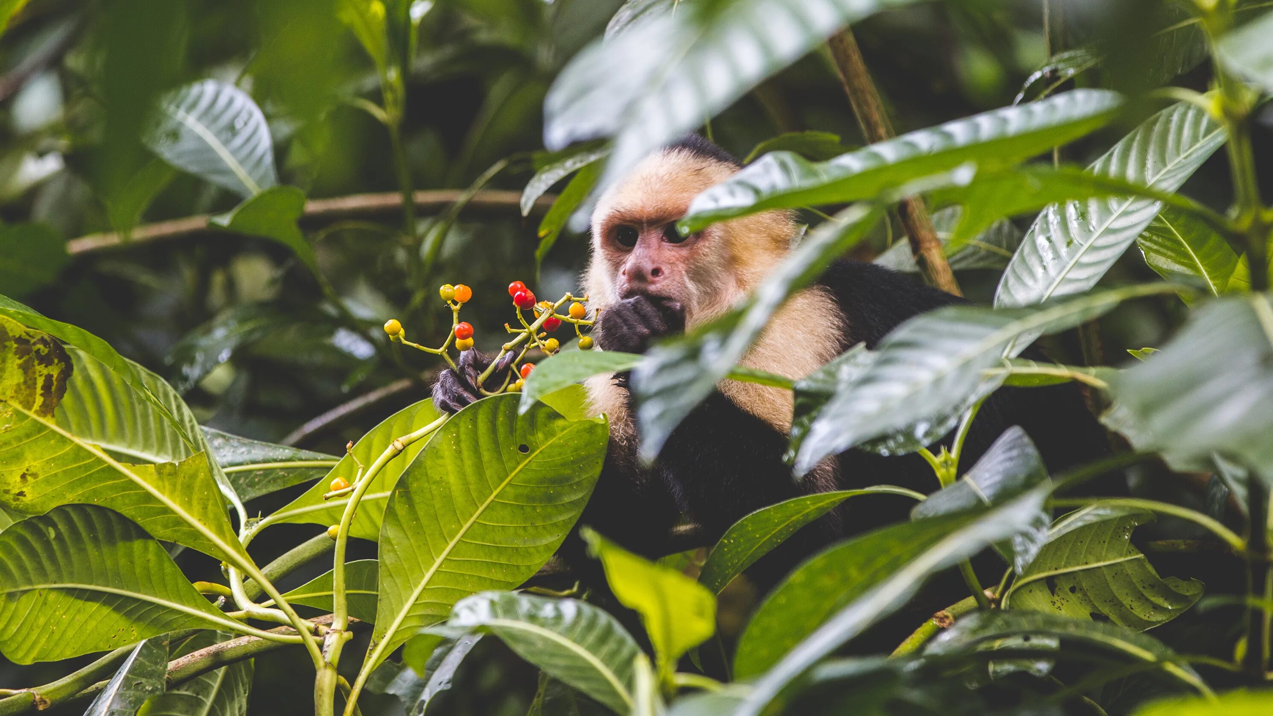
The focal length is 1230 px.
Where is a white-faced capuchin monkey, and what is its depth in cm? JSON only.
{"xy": [750, 416], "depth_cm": 53.4}
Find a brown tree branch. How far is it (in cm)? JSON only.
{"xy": [322, 212], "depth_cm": 76.1}
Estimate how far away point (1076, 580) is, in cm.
43.2
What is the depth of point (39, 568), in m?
0.393
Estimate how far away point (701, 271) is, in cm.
58.5
